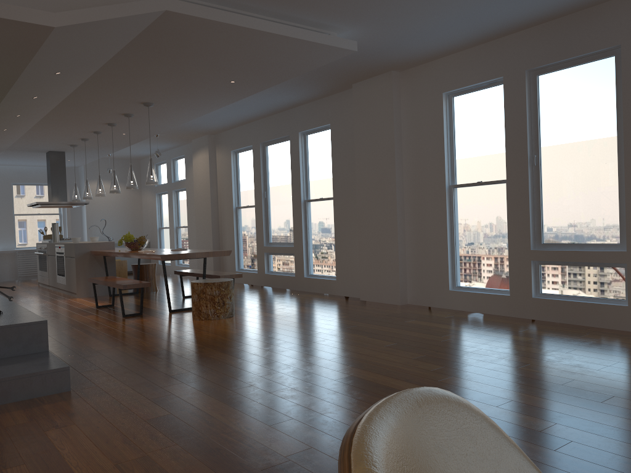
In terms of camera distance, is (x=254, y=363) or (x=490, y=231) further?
(x=490, y=231)

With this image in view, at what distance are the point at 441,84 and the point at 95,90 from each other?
3755 mm

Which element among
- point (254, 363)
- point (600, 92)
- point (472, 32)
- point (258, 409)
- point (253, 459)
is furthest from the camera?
point (472, 32)

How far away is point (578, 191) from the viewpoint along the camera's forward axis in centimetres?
481

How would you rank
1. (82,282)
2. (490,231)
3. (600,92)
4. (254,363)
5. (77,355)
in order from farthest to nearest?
(82,282), (490,231), (600,92), (77,355), (254,363)

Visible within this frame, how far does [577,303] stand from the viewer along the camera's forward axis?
4.79m

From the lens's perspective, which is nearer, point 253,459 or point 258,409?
point 253,459

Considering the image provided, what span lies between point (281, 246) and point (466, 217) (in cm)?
343

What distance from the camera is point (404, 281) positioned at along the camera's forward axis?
20.9 feet

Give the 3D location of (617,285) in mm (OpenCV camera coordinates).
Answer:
(2535, 412, 4593)

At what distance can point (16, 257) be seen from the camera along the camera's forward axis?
12094 millimetres

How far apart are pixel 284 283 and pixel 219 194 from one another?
2539 millimetres

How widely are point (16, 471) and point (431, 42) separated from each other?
483cm

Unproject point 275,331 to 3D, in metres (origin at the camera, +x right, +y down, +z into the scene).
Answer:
(-0.37, 0.88, 5.03)

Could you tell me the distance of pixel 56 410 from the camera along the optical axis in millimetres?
3007

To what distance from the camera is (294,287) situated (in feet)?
27.0

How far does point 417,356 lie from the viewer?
3.89 metres

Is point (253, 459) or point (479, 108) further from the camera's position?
point (479, 108)

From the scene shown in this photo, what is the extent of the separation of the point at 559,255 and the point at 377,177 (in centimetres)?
236

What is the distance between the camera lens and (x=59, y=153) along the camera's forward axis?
10.2 metres

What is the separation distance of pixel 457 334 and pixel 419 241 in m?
1.77

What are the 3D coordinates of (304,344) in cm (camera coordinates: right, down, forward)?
(-9, 88, 443)

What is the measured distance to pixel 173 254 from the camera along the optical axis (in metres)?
6.12
